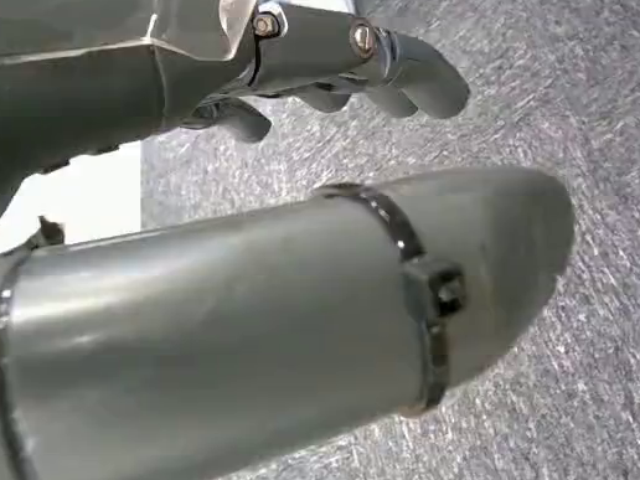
Measure the straight-line distance from the spot at pixel (574, 364) to the spot at pixel (364, 135). In centimeters, please. Digits only. -> 53.8
Measure the straight-line distance from the spot at pixel (484, 44) to the spot at pixel (628, 113). In centimeters, please. Digits only. -> 26.9
Measure the straight-line distance from the spot at pixel (378, 442) to the spot at pixel (490, 46). In centimeters, please. Digits only. -> 61.4
30 cm — is the spot at pixel (484, 44) closer than that to the camera? Return a boolean. -> false
the spot at pixel (574, 364) further than 40 cm from cam
Return a boolean. -> true
